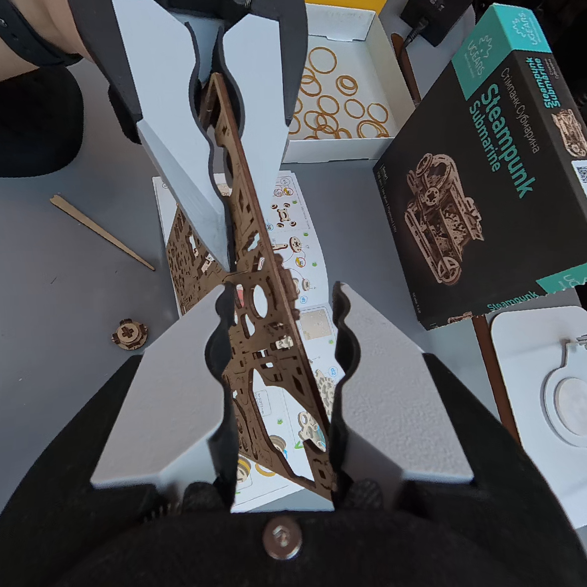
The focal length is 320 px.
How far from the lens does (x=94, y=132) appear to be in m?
0.310

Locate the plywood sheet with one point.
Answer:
(265, 303)

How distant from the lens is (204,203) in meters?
0.132

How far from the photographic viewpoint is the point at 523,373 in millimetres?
357

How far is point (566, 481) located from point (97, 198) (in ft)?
1.775

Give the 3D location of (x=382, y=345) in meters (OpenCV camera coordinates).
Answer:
(0.027, 0.016, 0.096)

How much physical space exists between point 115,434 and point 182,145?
0.105 meters

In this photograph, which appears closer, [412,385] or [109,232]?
[412,385]

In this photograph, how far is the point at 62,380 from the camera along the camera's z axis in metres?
0.240

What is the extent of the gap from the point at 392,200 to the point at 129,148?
27.2cm

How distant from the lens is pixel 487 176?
0.822ft

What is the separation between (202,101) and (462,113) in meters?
0.216

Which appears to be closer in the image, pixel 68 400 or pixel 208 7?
pixel 208 7

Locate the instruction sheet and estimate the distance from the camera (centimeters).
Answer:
[315,245], 32.1 centimeters

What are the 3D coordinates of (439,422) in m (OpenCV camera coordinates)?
(0.033, 0.030, 0.072)

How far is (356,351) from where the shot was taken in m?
0.094

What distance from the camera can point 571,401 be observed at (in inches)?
13.91

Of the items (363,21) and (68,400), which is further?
(363,21)

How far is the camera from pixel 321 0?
402 mm
